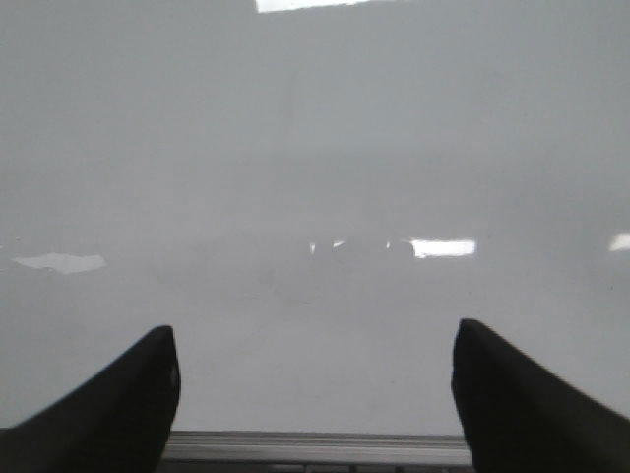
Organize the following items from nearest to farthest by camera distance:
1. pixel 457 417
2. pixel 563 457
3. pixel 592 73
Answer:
pixel 563 457
pixel 592 73
pixel 457 417

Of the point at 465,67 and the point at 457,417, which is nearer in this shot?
the point at 465,67

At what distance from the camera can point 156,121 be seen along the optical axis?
0.32 m

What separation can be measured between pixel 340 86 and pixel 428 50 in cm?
5.8

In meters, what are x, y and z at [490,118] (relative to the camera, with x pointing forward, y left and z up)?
(0.299, -0.106, 0.066)

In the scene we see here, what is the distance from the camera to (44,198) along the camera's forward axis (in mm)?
327

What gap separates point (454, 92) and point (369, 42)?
6.1 centimetres

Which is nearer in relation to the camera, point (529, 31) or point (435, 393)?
point (529, 31)

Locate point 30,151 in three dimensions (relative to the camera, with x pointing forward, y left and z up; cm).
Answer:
(32.5, 19.3, 5.0)

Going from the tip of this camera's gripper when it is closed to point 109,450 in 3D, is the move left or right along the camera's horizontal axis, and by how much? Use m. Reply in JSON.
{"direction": "left", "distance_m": 0.035}

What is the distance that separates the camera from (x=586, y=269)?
30.5 cm

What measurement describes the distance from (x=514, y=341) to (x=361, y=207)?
13.1cm

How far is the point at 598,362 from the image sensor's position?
0.31 meters

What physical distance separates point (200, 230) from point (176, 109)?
7.9cm

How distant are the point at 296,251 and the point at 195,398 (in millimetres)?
124

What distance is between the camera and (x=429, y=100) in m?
0.30

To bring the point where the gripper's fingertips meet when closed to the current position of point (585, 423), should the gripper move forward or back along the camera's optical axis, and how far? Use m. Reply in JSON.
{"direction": "back", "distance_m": 0.044}

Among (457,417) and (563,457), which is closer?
(563,457)

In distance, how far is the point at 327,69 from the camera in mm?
303

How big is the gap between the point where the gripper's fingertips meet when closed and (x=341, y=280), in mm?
198

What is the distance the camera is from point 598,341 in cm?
30.8

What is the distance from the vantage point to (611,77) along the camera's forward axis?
0.962ft

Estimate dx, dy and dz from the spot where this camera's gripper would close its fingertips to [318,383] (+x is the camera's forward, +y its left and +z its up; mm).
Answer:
(206, 1, -74)

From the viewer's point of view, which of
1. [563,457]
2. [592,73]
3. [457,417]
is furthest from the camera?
[457,417]

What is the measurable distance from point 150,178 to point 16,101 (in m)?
0.10

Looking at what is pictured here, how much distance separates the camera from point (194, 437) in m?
0.33

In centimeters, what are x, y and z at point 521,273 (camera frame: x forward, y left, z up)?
(30.7, -12.8, -3.0)
